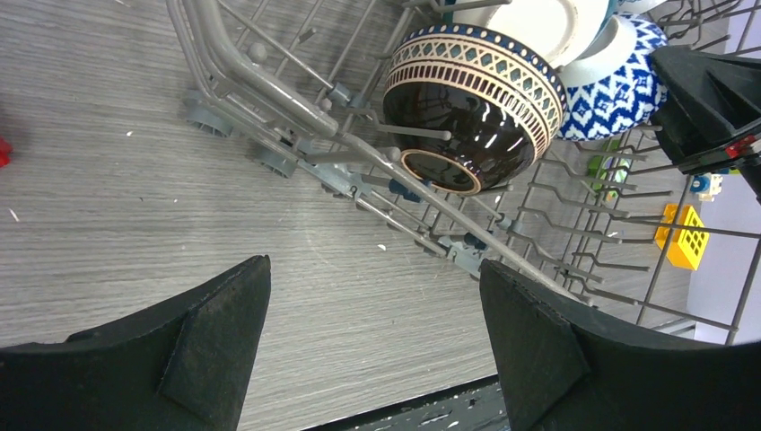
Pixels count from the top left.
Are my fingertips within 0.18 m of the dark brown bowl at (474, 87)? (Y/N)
Y
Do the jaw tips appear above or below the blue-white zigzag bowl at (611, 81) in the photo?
below
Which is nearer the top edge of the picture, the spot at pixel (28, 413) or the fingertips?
the fingertips
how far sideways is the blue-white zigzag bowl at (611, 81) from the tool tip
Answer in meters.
0.175 m right
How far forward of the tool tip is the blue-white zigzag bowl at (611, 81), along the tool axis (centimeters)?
18.0 cm
